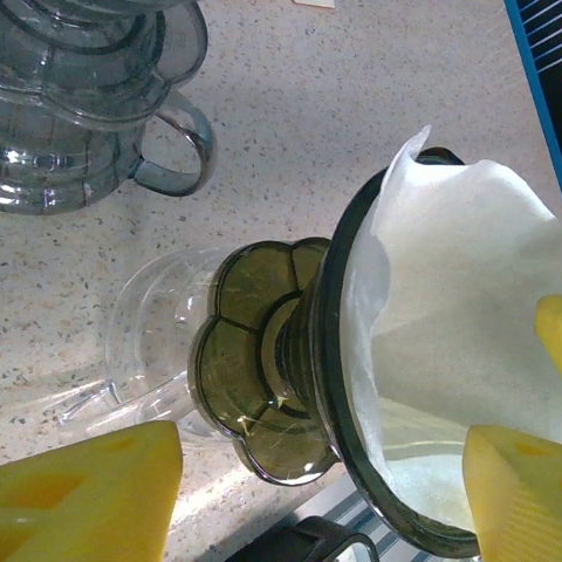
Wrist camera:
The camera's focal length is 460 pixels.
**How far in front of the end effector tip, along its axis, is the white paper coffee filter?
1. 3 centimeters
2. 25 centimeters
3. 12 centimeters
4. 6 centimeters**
4.

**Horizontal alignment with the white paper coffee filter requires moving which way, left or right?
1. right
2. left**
1.

